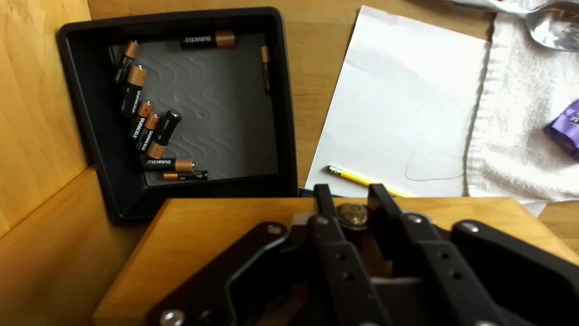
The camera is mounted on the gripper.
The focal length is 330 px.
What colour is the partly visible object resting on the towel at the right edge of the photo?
Purple
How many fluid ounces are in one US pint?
One US pint contains 16 US fluid ounces.
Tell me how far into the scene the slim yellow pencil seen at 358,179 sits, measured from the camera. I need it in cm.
About 36.1 cm from the camera.
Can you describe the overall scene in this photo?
A tray holding loose batteries sits on a wooden surface, next to a sheet of paper with a pencil on it. A towel, a shiny metal spoon and part of a purple object are on the right. Dark gripper parts and a wooden block or panel fill the bottom of the view.
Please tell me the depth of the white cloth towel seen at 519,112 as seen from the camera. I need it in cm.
That's 33.3 cm.
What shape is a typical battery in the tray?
Each battery is a cylinder.
